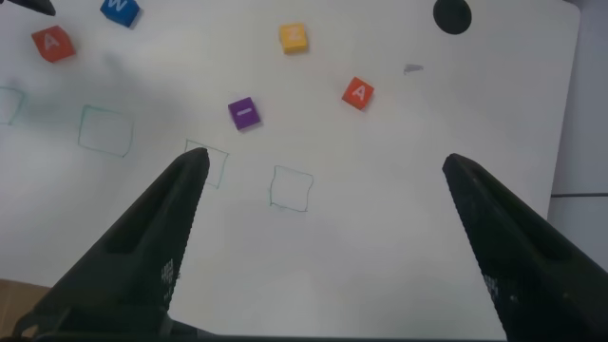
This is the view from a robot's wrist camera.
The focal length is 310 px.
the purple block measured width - 2.8 cm.
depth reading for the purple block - 36.9 cm.
